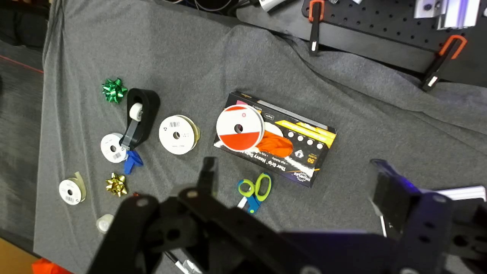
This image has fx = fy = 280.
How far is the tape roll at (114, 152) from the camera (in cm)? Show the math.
True size ≈ 8.6 cm
Edge pixels: (109, 134), (117, 162)
Size in pixels = √((117 - 109)² + (162 - 134)²) = 29 px
Depth = focal length × true size / size in pixels = 280 × 8.6 / 29 = 83.0 cm
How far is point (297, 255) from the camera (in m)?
0.07
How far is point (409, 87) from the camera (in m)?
0.56
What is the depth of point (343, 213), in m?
0.67
